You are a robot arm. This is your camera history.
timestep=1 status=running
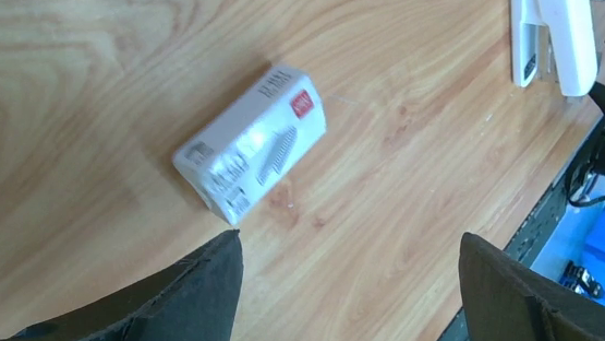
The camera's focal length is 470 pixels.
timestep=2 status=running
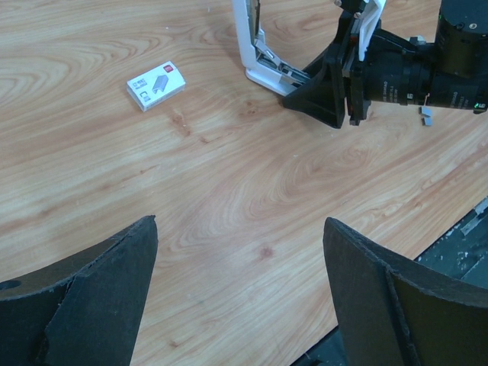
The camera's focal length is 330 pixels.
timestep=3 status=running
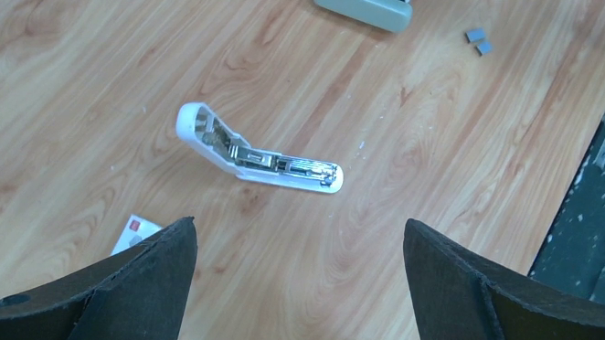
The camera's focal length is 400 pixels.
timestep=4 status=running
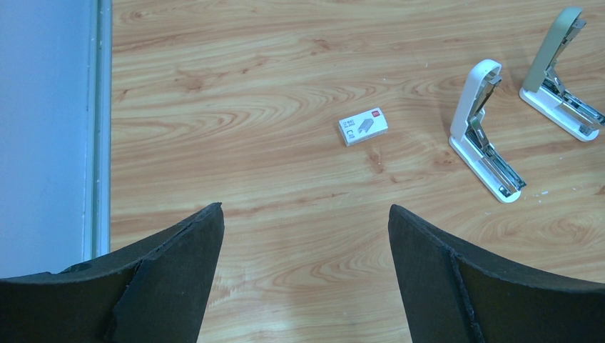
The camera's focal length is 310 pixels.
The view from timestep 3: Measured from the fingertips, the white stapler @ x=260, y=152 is 21.5 cm away.
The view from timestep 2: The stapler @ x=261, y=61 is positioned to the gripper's right.
